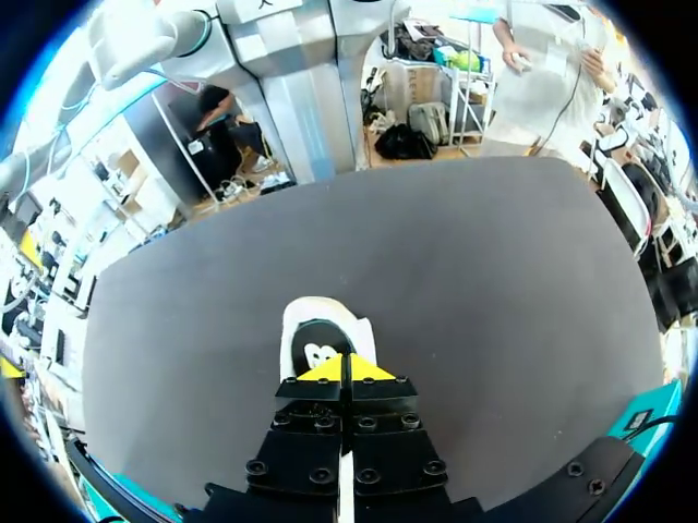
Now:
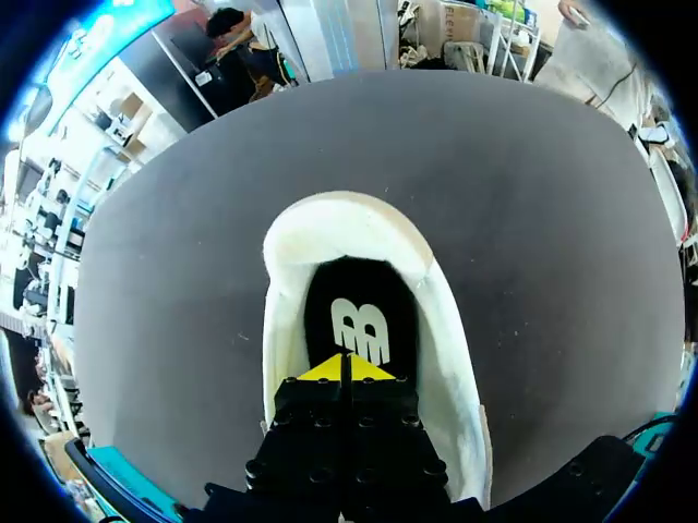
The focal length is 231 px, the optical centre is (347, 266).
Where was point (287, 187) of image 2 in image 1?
[285, 274]
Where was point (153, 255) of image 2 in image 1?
[183, 317]
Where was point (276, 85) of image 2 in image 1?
[260, 157]
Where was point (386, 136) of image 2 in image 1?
[347, 235]
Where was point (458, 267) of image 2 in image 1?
[393, 317]
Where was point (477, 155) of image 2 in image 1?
[408, 239]
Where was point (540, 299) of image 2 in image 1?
[455, 329]
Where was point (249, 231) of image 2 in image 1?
[262, 303]
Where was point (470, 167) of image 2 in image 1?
[403, 250]
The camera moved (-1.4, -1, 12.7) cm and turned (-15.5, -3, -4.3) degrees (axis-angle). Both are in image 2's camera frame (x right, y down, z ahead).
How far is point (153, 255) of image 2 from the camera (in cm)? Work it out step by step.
Same point in image 1: (183, 317)
Lens distortion: too large to triangulate
Estimated depth ≈ 23.5 cm
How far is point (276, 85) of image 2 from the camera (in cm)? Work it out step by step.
Same point in image 1: (260, 157)
Lens distortion: too large to triangulate
Estimated depth ≈ 144.1 cm
